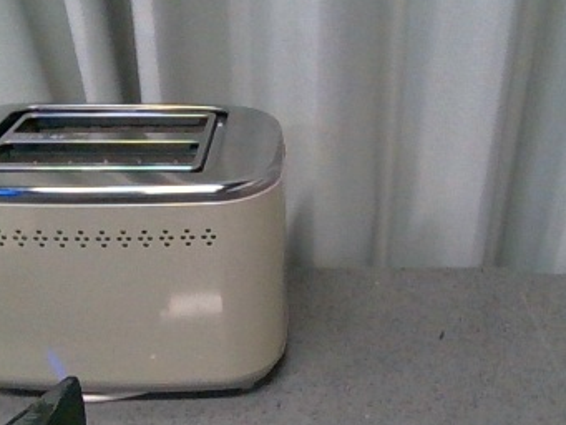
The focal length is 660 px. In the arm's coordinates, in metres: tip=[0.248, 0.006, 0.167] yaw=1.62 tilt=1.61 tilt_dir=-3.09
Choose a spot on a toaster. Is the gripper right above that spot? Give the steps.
Toaster: pixel (105, 246)
Where the gripper would land: below the picture
Gap right in the picture ≈ -0.130 m
Gap up in the picture ≈ 0.296 m
Picture right, in the arm's axes = (cos(yaw), sin(yaw)) = (cos(1.62), sin(1.62)) = (-0.049, 0.999)
Picture up, in the arm's axes = (-sin(yaw), cos(yaw)) = (-0.999, -0.049)
Move = gap right · picture right + gap up · picture up = -0.130 · (-0.049, 0.999) + 0.296 · (-0.999, -0.049) = (-0.289, -0.144) m
New position = tip + move = (0.248, 0.006) + (-0.289, -0.144) = (-0.041, -0.138) m
Length of the move = √((-0.289)² + (-0.144)²) = 0.323 m
Lined up (within 0.02 m)? 0.323 ≥ 0.02, so no
